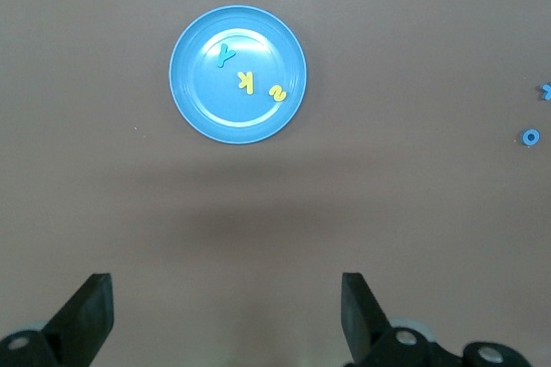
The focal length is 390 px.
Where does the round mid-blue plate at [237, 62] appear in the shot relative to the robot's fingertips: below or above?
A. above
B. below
A

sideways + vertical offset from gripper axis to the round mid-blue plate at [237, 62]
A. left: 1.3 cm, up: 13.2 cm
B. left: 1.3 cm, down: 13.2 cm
A

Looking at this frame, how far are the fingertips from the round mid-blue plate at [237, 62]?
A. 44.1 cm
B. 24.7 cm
A

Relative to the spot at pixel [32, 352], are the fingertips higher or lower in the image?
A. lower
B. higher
B

